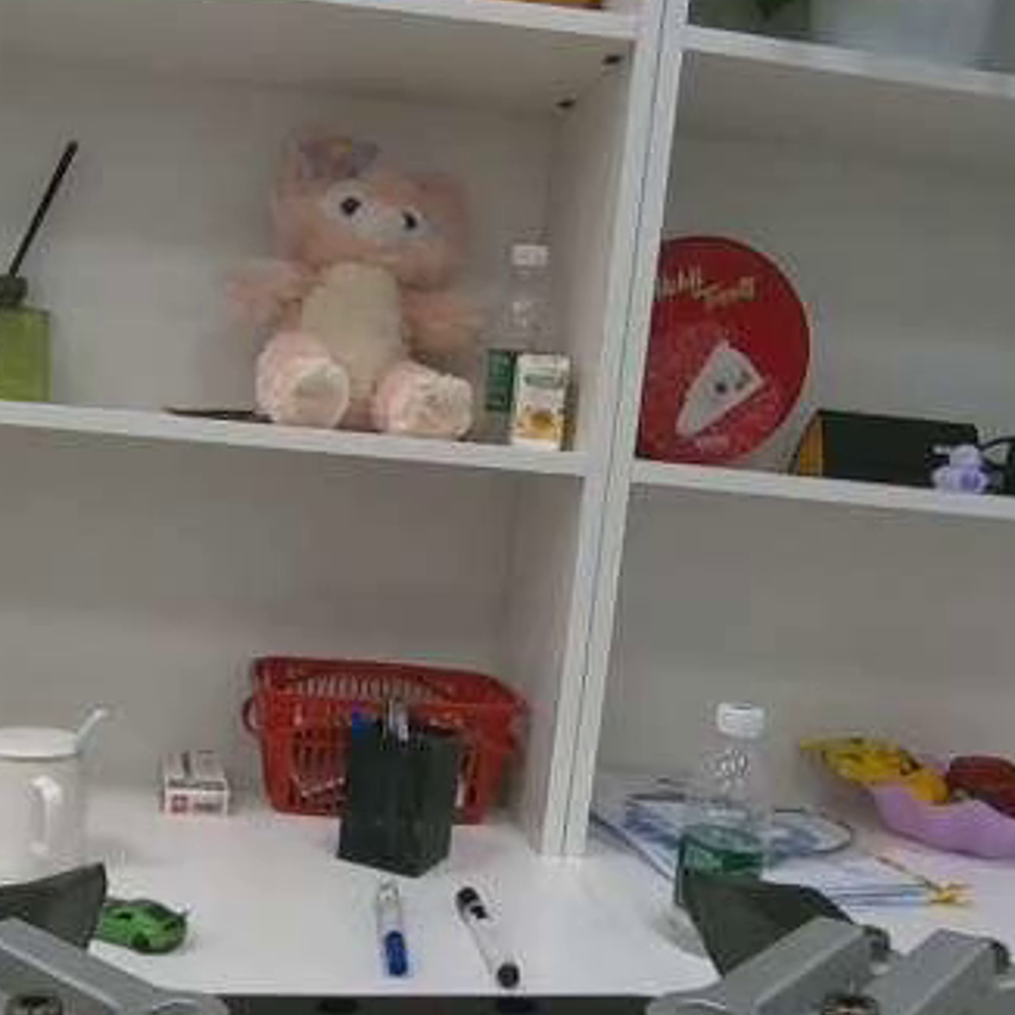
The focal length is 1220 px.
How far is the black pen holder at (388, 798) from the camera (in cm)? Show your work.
True size ≈ 9.2 cm
Edges: (345, 795), (457, 805)
Size in pixels = √((457 - 345)² + (805 - 795)²) = 112 px
Distance from the camera = focal length × true size / size in pixels = 1220 × 9.2 / 112 = 100.2 cm
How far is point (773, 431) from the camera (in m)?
1.21
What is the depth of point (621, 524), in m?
0.97
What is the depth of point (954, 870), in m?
1.08
